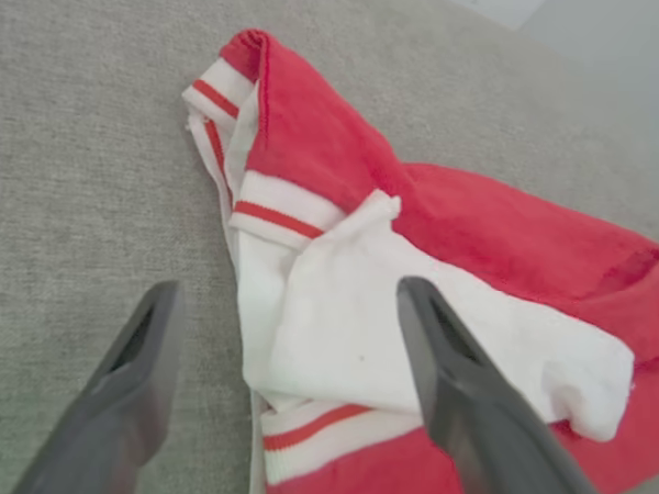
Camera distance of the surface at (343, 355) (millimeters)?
That's 145 millimeters.

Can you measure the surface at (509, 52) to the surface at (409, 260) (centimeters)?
roughly 29.6 centimeters

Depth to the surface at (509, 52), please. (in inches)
Its depth is about 16.0 inches.

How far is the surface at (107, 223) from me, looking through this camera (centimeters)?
Depth: 14.9 centimeters.

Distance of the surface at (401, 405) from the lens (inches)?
I'd say 5.9 inches.

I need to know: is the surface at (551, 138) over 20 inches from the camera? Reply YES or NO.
NO.

